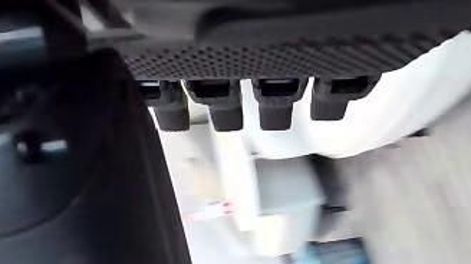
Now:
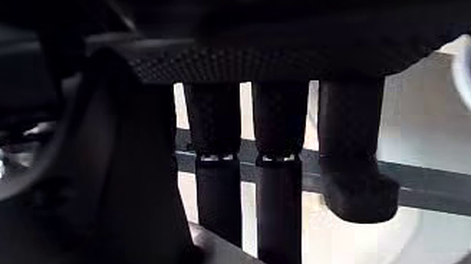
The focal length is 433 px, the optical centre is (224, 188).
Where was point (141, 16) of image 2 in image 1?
on the gripper
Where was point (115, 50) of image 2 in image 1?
on the gripper
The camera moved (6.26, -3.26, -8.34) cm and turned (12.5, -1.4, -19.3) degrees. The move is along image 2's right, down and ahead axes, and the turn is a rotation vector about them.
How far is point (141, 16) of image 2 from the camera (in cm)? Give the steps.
Match in image 1: it moves with the camera, so can't triangulate
Estimated depth ≈ 5.5 cm
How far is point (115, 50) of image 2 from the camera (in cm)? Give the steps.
Match in image 1: it moves with the camera, so can't triangulate
Estimated depth ≈ 6.0 cm
